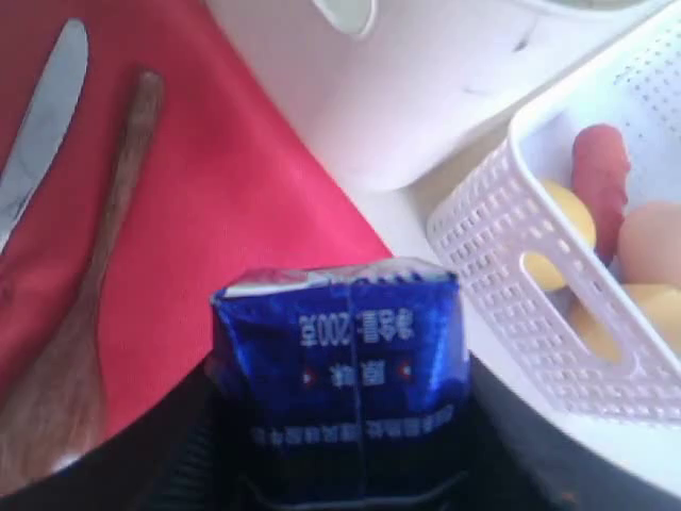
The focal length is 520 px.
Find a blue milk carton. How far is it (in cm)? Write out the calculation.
Position in the image: (341, 351)
Edge pixels: (223, 397), (468, 375)
Span in the image = sqrt((468 - 223)**2 + (397 - 375)**2) = 246 px
Real span ~ 4.1 cm
Distance = focal length * real span / span in the image = 520 * 4.1 / 246 = 8.7 cm
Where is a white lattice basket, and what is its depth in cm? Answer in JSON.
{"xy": [532, 265], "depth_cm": 22.1}
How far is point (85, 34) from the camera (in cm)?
24.1
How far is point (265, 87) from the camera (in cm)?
24.6
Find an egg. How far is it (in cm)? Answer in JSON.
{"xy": [650, 241], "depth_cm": 25.6}
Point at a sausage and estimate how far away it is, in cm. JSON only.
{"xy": [600, 175], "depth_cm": 28.0}
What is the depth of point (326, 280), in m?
0.085
